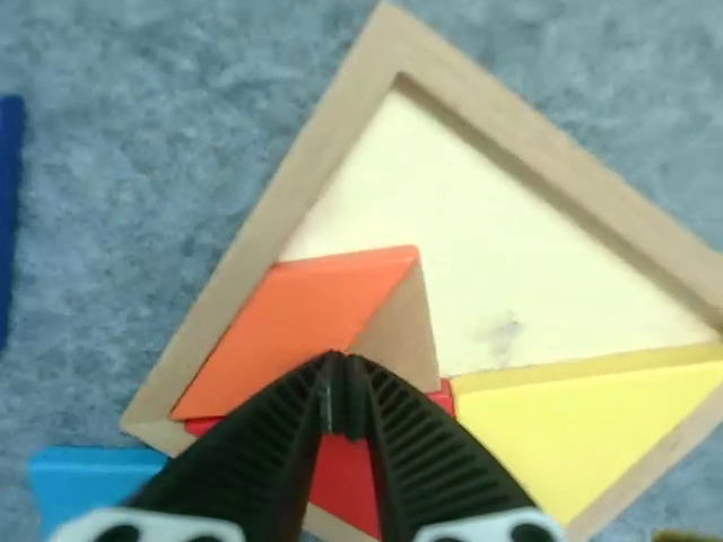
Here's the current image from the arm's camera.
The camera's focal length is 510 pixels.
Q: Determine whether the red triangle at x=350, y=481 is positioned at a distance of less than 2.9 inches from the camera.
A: no
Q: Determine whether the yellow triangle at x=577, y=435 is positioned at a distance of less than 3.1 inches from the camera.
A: no
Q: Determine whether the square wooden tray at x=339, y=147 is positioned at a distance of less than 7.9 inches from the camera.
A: yes
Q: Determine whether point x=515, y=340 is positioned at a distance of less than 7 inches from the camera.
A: yes
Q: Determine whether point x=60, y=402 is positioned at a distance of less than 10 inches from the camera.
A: yes
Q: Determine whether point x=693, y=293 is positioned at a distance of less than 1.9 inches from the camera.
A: no
